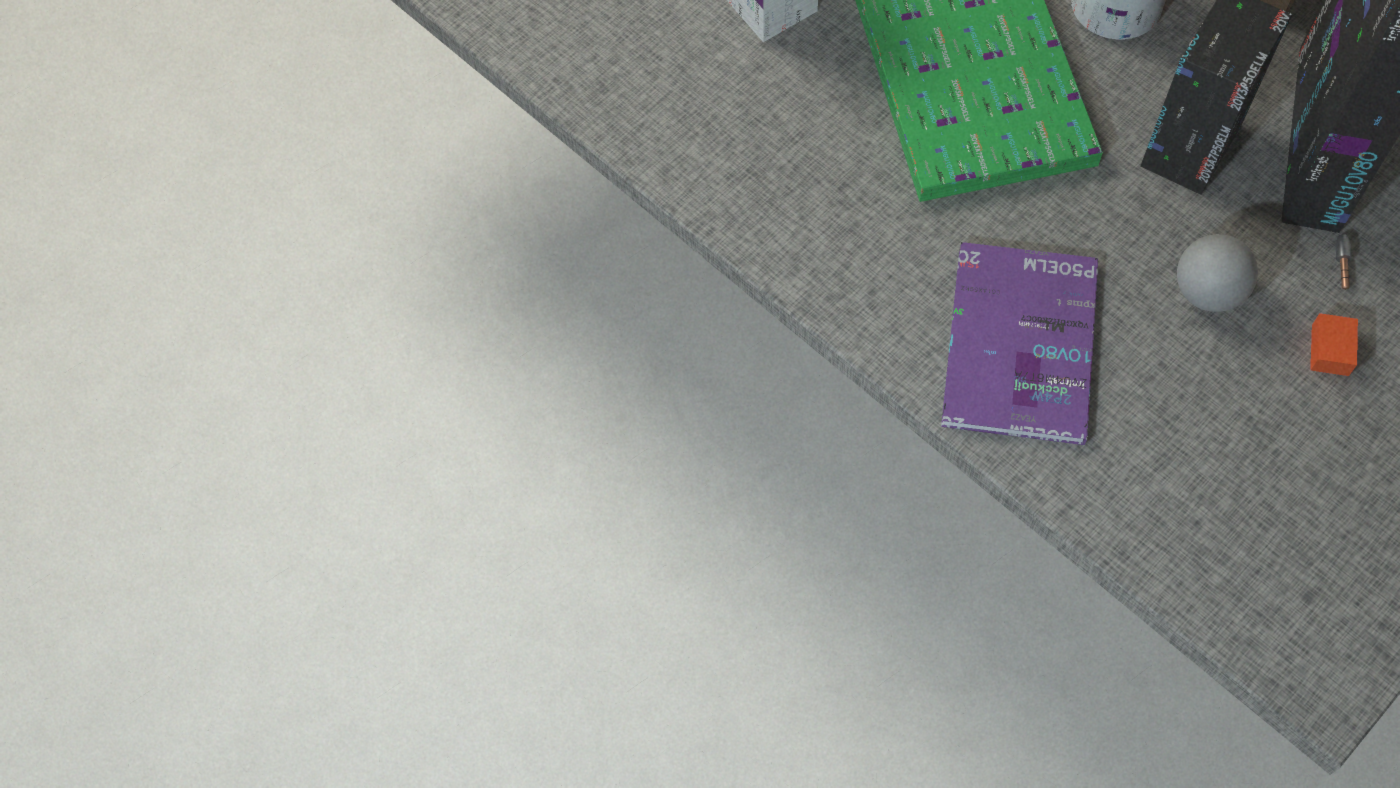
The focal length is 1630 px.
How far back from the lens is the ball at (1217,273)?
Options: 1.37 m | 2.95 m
1.37 m
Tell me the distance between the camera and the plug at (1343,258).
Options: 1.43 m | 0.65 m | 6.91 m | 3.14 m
1.43 m
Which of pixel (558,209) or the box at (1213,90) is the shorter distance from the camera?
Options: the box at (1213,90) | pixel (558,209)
the box at (1213,90)
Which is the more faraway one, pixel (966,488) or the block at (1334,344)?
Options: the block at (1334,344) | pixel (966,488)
pixel (966,488)
